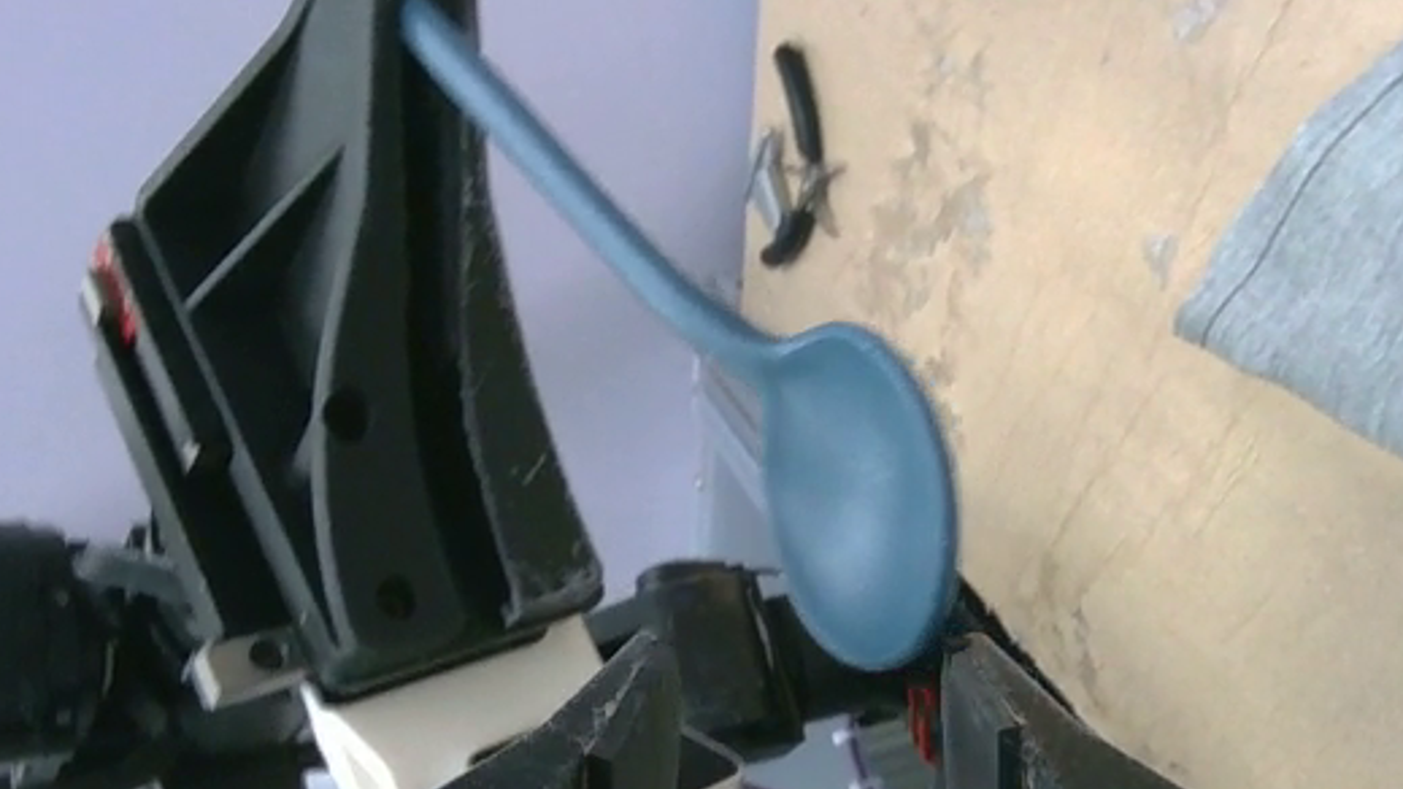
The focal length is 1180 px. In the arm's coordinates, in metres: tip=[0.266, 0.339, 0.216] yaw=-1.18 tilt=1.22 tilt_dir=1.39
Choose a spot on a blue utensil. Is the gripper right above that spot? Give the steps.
Blue utensil: pixel (860, 495)
Going straight down, the gripper lands at: (859, 645)
Error right in the picture ≈ -0.001 m
Error up in the picture ≈ 0.020 m
Picture right, in the arm's axes = (cos(yaw), sin(yaw)) = (cos(-1.18), sin(-1.18)) = (0.381, -0.925)
Picture up, in the arm's axes = (-sin(yaw), cos(yaw)) = (0.925, 0.381)
Move = error right × picture right + error up × picture up = -0.001 × (0.381, -0.925) + 0.020 × (0.925, 0.381) = (0.018, 0.009) m
Target = tip + move = (0.266, 0.339) + (0.018, 0.009) = (0.284, 0.348) m
Distance to move = √(0.018² + 0.009²) = 0.02012 m
Lined up (within 0.02 m)? 0.02012 ≥ 0.02, so no
